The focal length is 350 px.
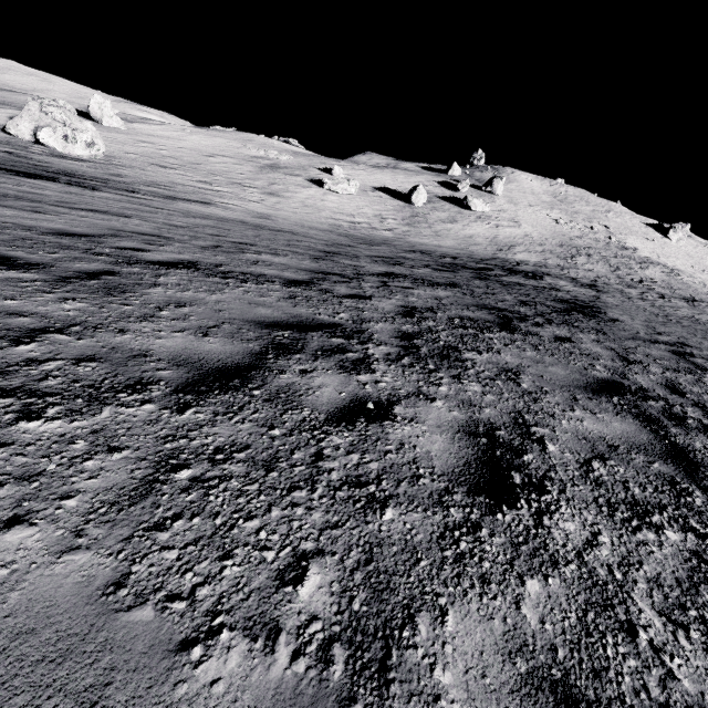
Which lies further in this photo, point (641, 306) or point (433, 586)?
point (641, 306)

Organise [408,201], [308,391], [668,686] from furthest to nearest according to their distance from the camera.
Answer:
[408,201]
[308,391]
[668,686]

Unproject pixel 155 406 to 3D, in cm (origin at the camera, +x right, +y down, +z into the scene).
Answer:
(-129, 34, 229)

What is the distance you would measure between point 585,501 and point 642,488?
684mm

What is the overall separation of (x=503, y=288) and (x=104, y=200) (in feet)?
46.3

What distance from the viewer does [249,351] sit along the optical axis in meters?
3.39

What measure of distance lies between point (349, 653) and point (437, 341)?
4.19 metres

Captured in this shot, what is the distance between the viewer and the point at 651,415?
4.12m

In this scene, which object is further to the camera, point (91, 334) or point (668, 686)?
point (91, 334)

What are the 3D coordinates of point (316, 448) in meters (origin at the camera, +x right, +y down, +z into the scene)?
(-0.24, 0.60, 2.26)

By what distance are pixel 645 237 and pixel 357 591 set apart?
72211 millimetres

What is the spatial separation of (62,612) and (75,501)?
50 centimetres

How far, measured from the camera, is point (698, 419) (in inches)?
170

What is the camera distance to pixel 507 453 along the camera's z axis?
2695 millimetres

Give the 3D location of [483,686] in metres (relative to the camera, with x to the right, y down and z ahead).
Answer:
(0.46, 1.17, 1.25)

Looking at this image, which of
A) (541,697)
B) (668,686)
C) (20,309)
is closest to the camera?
(541,697)

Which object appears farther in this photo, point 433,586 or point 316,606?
point 433,586

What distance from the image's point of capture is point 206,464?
1.93 m

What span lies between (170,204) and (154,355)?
15879mm

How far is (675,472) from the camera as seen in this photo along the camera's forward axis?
2.97 m

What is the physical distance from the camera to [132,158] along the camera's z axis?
87.4 ft

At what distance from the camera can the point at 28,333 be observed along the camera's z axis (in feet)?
9.12

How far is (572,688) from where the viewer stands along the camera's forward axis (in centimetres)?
130
